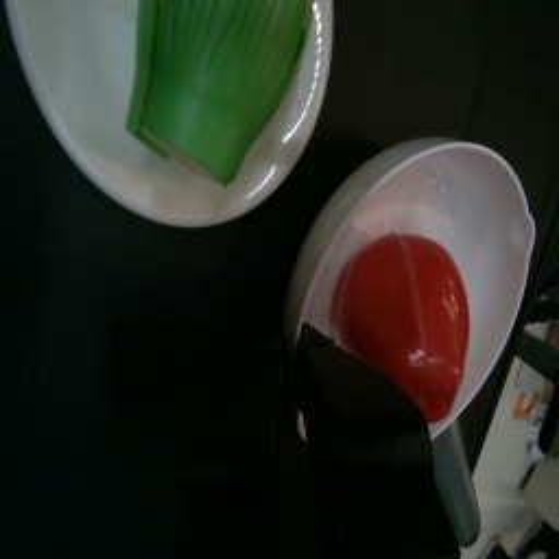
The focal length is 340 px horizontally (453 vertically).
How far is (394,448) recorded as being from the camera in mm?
71

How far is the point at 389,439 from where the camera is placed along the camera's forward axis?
7.1cm

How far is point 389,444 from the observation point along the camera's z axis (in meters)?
0.071
